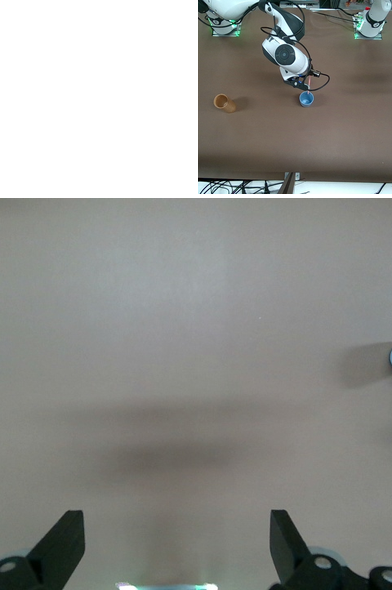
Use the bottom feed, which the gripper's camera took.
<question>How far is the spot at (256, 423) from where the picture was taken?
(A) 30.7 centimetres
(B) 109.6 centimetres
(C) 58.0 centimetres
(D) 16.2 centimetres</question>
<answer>(C)</answer>
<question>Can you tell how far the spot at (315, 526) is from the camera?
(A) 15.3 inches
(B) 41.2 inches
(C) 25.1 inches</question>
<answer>(C)</answer>
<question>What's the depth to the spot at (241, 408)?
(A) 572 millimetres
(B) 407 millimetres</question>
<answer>(A)</answer>
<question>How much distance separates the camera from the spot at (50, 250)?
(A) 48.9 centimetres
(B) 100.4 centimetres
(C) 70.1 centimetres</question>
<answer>(A)</answer>
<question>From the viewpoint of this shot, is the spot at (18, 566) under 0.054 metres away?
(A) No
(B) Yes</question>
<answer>(A)</answer>
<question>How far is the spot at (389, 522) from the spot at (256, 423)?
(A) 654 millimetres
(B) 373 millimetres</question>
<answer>(B)</answer>
